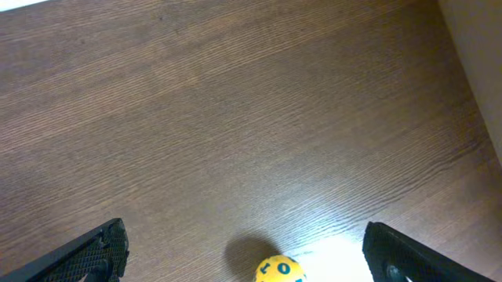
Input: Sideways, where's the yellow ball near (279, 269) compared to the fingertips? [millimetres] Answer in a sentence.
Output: Lining my fingers up with the yellow ball near (279, 269) takes a sideways move of 36 millimetres to the right.
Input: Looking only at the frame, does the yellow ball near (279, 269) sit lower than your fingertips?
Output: Yes.
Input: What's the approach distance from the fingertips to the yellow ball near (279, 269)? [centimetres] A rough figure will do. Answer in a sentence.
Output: Along the gripper's pointing direction, the yellow ball near (279, 269) lies ahead of the fingertips by 14 centimetres.
